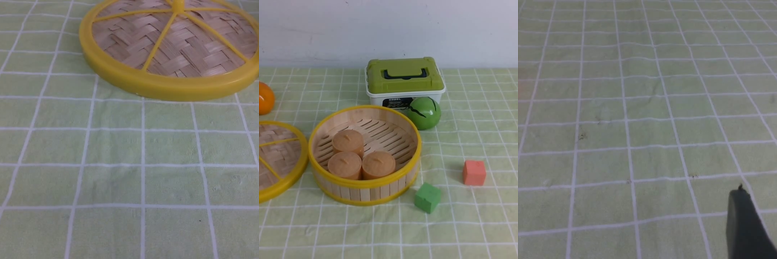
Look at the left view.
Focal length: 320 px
Which one is farther, camera-wise: the lid seen at column 174, row 47 or pixel column 198, row 204?
=> lid seen at column 174, row 47
Which one is farther, camera-wise: pixel column 34, row 35 or pixel column 100, row 167?
=> pixel column 34, row 35
Which one is farther, camera-wise: pixel column 99, row 183 or pixel column 78, row 58?
=> pixel column 78, row 58
Which one is farther, camera-wise: pixel column 20, row 75 or pixel column 214, row 175?
=> pixel column 20, row 75
